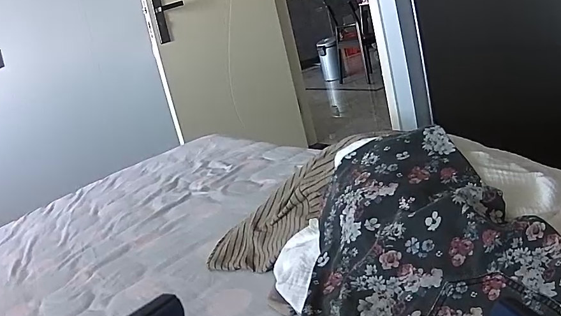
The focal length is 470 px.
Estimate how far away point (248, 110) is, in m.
2.546
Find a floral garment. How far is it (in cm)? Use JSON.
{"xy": [412, 261], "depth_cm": 50.4}
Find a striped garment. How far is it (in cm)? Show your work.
Position in the image: (278, 223)
Opposite edges: (230, 271), (354, 135)
Size in the image = sqrt((354 - 230)**2 + (271 - 135)**2) = 184 px
Actual size ~ 29.9 cm
Depth = focal length * actual size / size in the image = 470 * 29.9 / 184 = 76.4 cm
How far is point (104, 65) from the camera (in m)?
2.045
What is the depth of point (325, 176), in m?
0.743
